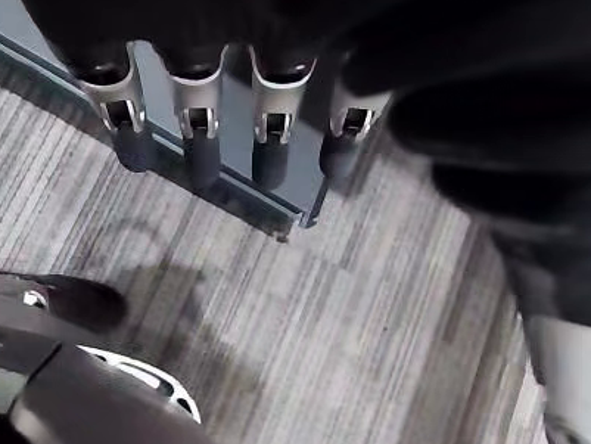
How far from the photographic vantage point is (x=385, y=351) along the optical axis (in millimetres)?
717

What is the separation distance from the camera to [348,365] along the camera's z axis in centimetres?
68.6

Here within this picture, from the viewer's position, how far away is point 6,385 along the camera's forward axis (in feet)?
0.375

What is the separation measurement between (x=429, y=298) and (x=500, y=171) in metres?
0.734

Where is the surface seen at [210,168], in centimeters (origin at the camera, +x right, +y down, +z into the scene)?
(-3.2, -2.0, 17.2)

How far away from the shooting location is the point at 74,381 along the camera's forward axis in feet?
0.413

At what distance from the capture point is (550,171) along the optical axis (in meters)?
0.069

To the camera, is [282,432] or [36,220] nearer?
[36,220]

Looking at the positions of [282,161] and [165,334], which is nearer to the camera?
[282,161]

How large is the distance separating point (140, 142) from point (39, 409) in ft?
0.290

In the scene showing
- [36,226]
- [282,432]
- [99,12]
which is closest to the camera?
[99,12]

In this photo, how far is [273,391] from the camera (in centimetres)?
62.8

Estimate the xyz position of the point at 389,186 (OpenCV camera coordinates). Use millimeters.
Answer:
(155, -56, 779)

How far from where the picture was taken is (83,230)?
1.857ft

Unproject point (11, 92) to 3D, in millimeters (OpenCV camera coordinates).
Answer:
(-360, -163, 567)

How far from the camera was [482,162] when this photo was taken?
7.5 centimetres

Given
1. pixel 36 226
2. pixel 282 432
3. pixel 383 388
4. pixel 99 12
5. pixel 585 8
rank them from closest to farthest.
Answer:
1. pixel 585 8
2. pixel 99 12
3. pixel 36 226
4. pixel 282 432
5. pixel 383 388

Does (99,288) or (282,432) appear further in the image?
(282,432)

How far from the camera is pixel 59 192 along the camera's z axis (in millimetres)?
565

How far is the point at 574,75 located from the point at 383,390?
27.98 inches

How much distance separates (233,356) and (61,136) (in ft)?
1.225

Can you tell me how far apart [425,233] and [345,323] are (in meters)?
0.217

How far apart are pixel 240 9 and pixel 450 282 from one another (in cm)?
78.2
